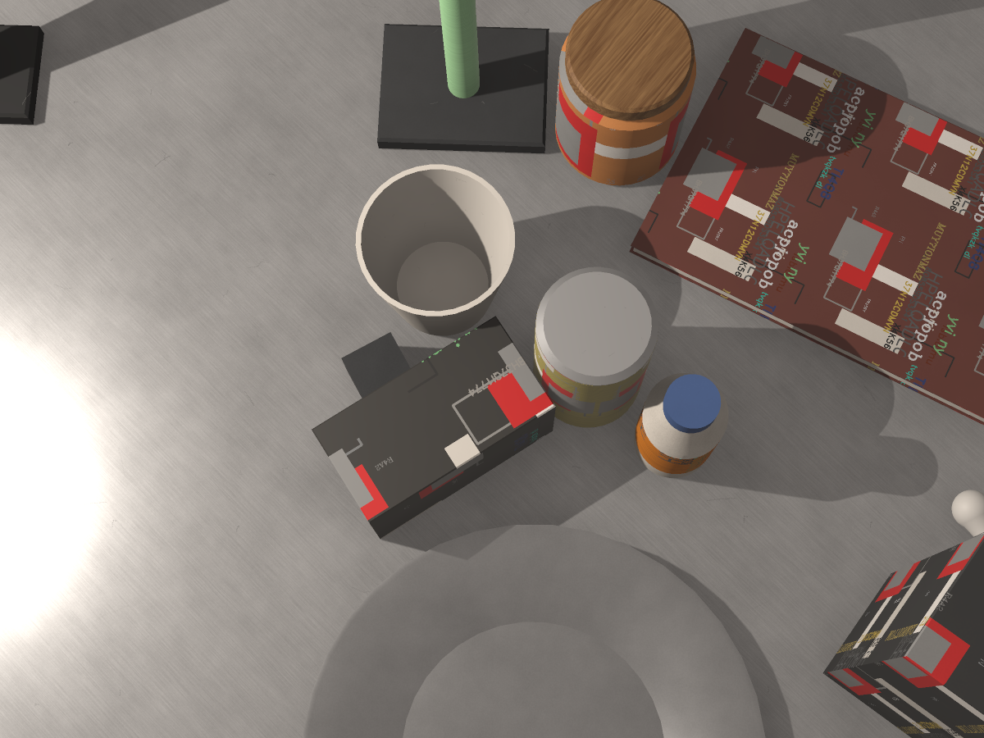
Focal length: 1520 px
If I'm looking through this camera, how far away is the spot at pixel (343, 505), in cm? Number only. 91.2
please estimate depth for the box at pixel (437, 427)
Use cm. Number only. 85.0
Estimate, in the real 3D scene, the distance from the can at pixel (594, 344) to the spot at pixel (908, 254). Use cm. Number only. 24.3
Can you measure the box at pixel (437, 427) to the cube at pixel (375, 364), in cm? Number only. 7.1
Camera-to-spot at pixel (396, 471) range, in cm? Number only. 84.4
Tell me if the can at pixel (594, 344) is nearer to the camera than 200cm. yes
